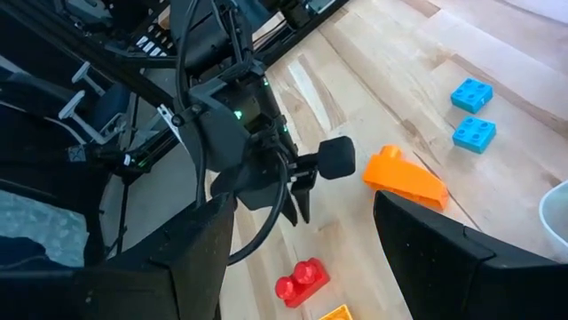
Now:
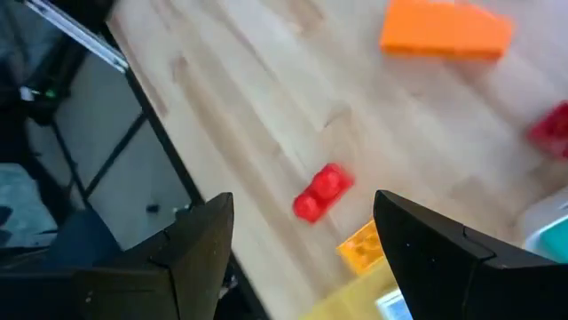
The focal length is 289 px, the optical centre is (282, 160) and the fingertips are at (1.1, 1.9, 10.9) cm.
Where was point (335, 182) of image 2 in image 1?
[311, 272]
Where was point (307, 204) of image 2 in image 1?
[286, 285]
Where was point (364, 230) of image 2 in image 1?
[334, 312]
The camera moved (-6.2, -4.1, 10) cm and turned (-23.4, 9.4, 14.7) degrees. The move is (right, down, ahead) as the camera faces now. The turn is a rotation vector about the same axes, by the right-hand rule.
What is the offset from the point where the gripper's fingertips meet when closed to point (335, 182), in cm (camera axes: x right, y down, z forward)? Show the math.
Same point in image 1: (311, 272)
Lens distortion: small
With the camera's turn undone = (311, 272) rotated by (23.4, -9.4, -14.7) degrees = (274, 145)
Disparity in x = 274 − 335 = -61 px
Pixels from centre = 274 − 282 = -8 px
Depth = (focal length × move right − pixels from centre × move ahead) / disparity = (289 × (-6.2) − (-8) × 10) / (-61) = (-1791.8 − (-80)) / (-61) = -1711.8 / (-61) = 28.1 cm
Right of the camera = (x − centre x) × depth / focal length = (335 − 282) × 28.1 / 289 = 5.2 cm
Down from the camera = (y − centre y) × depth / focal length = (182 − 160) × 28.1 / 289 = 2.1 cm
From the fingertips = (right, down, depth) − fingertips = (5.2, 2.1, 28.1) − (1.1, 1.9, 10.9) = (4.1, 0.2, 17.2) cm
Between the fingers? no
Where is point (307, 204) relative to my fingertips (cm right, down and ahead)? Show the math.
Same point in image 1: (286, 285)
Lens distortion: small
With the camera's turn undone = (286, 285) rotated by (23.4, -9.4, -14.7) degrees = (255, 162)
Disparity in x = 255 − 307 = -52 px
Pixels from centre = 255 − 282 = -27 px
Depth = (focal length × move right − pixels from centre × move ahead) / disparity = (289 × (-6.2) − (-27) × 10) / (-52) = (-1791.8 − (-270)) / (-52) = -1521.8 / (-52) = 29.3 cm
Right of the camera = (x − centre x) × depth / focal length = (307 − 282) × 29.3 / 289 = 2.5 cm
Down from the camera = (y − centre y) × depth / focal length = (204 − 160) × 29.3 / 289 = 4.5 cm
From the fingertips = (right, down, depth) − fingertips = (2.5, 4.5, 29.3) − (1.1, 1.9, 10.9) = (1.4, 2.6, 18.4) cm
Between the fingers? no
